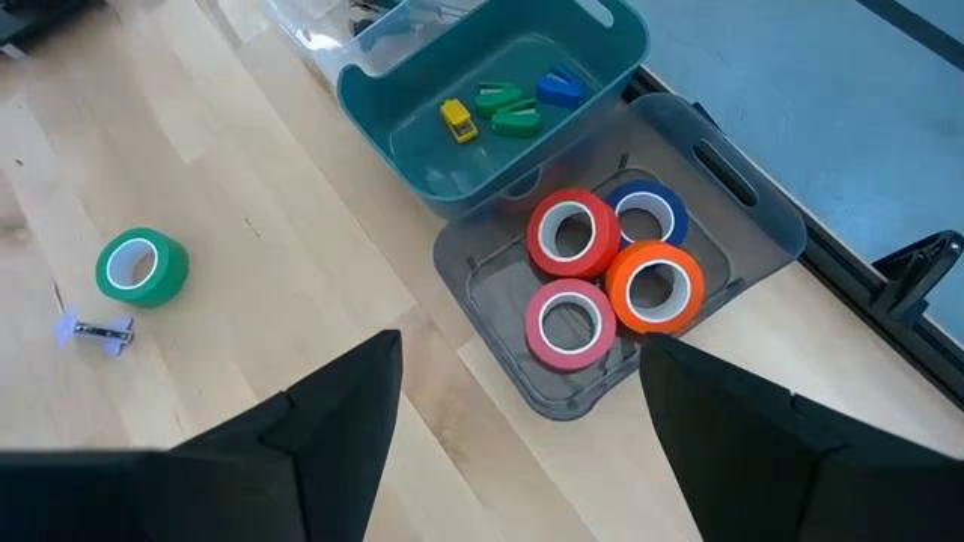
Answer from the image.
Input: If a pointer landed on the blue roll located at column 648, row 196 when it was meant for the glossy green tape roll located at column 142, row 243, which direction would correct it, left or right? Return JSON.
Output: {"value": "left"}
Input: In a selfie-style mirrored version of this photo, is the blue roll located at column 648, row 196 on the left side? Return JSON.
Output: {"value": "yes"}
